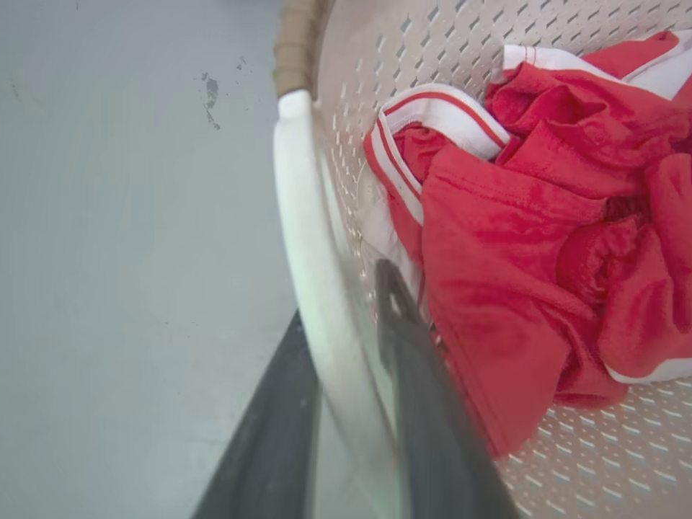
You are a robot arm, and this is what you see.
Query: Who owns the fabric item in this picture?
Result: I can't tell who owns it from the photo.
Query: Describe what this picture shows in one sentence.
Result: A pale perforated basket holding crumpled red fabric with white trim stands on a grey surface, with blurry dark gripper fingers at its rim.
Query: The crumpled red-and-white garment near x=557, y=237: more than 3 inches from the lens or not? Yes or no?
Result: yes
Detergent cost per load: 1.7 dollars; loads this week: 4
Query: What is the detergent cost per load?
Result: The detergent cost per load is 1.7 dollars.
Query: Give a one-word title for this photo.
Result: Laundry
